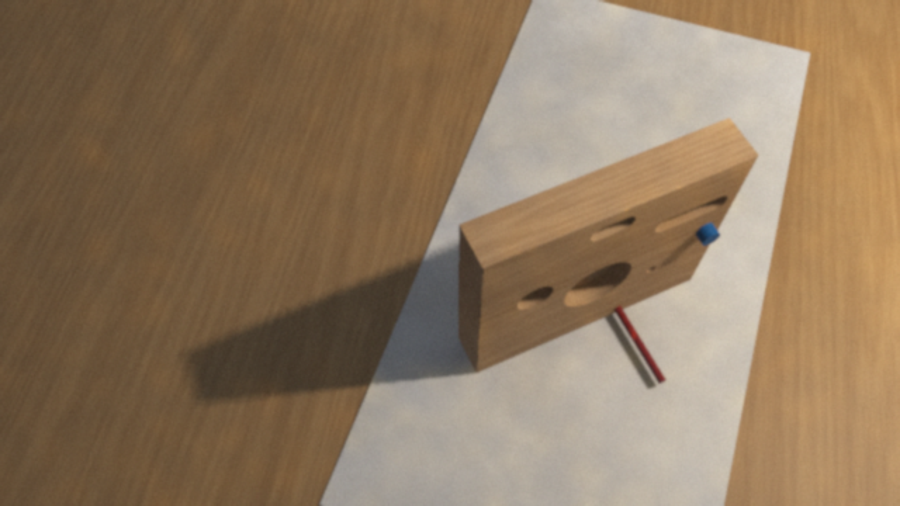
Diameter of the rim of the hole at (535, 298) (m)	0.024 meters
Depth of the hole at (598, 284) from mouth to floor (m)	0.013 meters
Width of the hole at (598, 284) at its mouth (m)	0.049 meters
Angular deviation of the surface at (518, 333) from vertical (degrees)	0 degrees
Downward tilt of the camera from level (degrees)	61 degrees
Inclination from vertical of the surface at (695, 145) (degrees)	90 degrees
